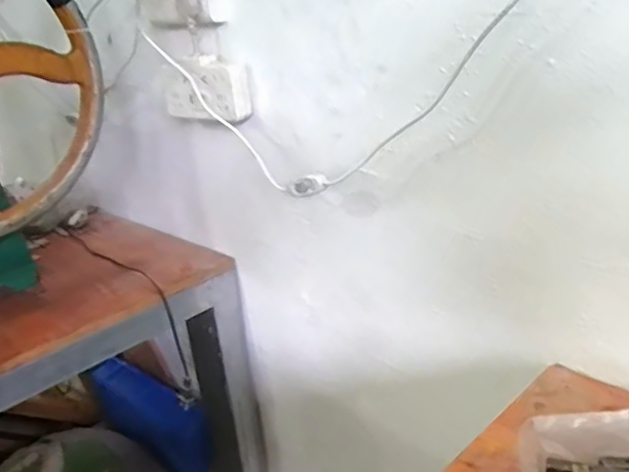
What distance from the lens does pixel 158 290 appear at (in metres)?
0.866

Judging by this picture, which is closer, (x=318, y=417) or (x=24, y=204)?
(x=24, y=204)

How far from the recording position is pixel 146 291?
2.828ft

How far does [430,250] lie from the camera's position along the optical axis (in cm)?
69.1

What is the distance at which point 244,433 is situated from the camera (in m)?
1.085

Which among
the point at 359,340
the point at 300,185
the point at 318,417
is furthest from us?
the point at 318,417

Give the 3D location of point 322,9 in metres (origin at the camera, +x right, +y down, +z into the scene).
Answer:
(0.009, -0.246, 0.654)

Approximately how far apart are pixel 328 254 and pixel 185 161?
0.300 meters

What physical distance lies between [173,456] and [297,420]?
355 mm

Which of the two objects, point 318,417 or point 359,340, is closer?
point 359,340

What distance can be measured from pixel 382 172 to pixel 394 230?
80mm

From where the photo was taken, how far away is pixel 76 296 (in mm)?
880

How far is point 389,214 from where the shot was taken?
708 millimetres

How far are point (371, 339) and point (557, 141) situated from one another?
361mm

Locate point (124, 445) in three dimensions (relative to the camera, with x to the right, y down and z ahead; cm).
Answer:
(-38.1, 42.2, 121.6)

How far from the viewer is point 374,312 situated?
31.44 inches

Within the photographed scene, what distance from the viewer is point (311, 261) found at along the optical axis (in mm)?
874

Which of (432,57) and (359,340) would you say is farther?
(359,340)

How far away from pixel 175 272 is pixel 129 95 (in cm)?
33.1

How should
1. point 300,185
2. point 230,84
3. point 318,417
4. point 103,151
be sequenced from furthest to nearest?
point 103,151 > point 318,417 > point 230,84 > point 300,185

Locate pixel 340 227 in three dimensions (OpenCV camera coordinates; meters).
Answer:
(0.034, -0.012, 0.801)

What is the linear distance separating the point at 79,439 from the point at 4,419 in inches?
10.57

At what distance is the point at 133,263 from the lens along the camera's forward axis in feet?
3.159
